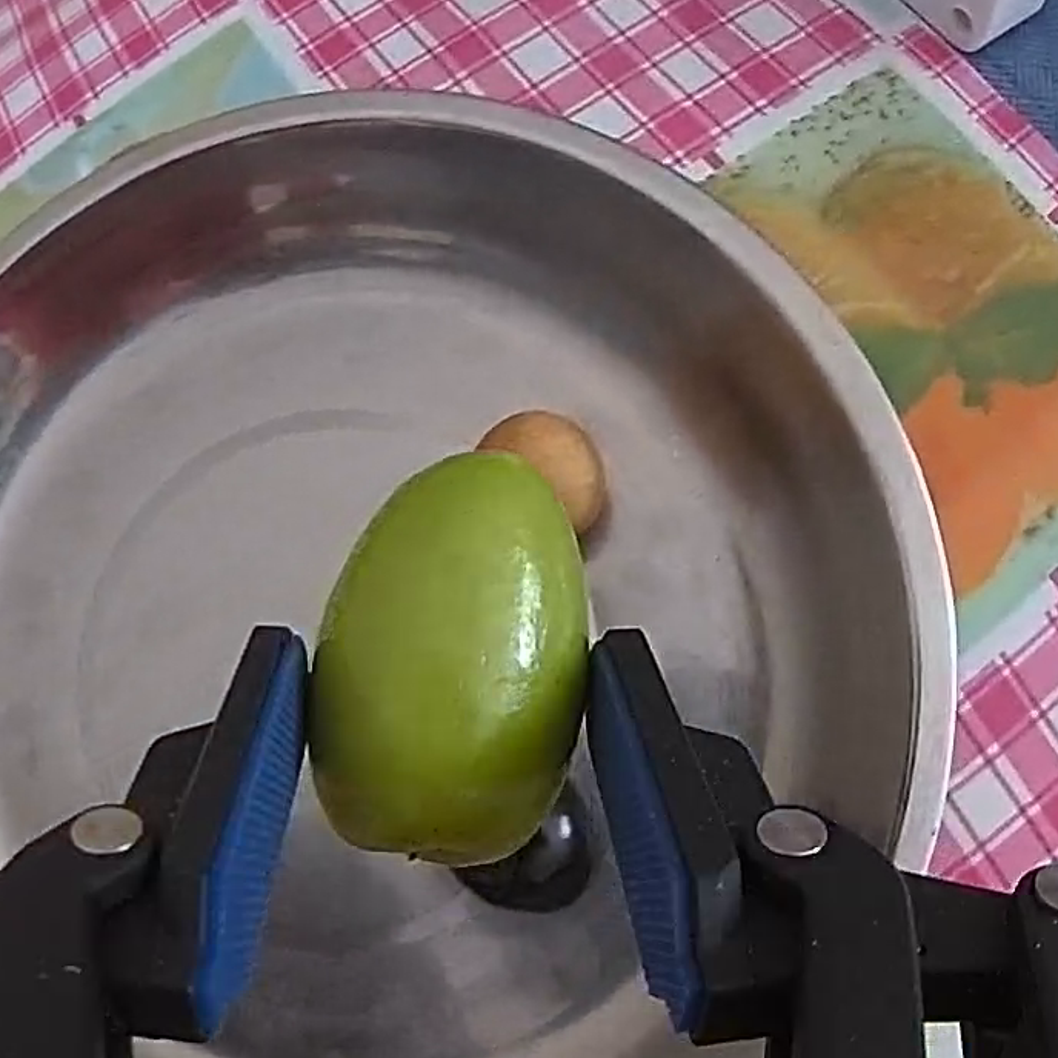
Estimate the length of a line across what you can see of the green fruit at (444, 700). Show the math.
Real size ≈ 5.4 cm
Endpoints: (414, 856), (493, 453)
Apparent size = sqrt((493 - 414)^2 + (856 - 453)^2) = 411 px
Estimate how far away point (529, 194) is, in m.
0.189
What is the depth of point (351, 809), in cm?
11.3
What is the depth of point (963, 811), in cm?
14.7
